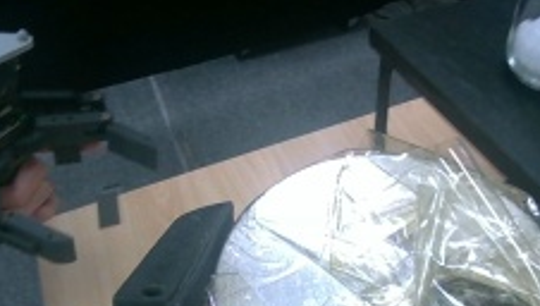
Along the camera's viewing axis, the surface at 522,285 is 7.8 centimeters out.
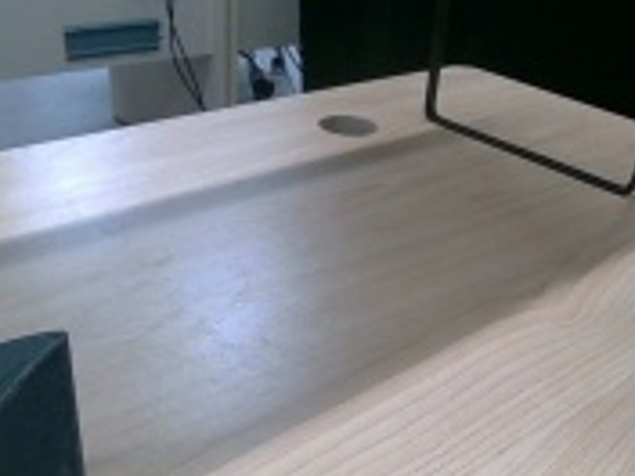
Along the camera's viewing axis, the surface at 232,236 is 56.8 centimeters out.
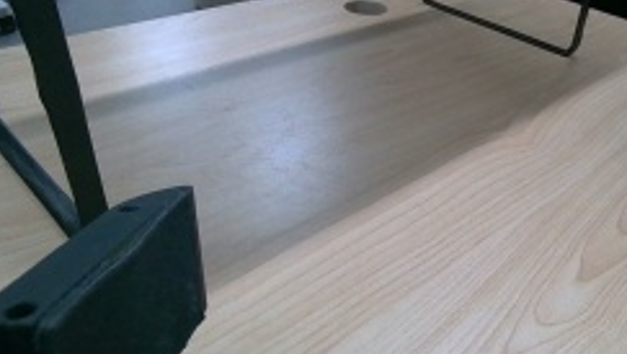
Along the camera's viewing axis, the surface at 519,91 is 56.7 centimeters out.
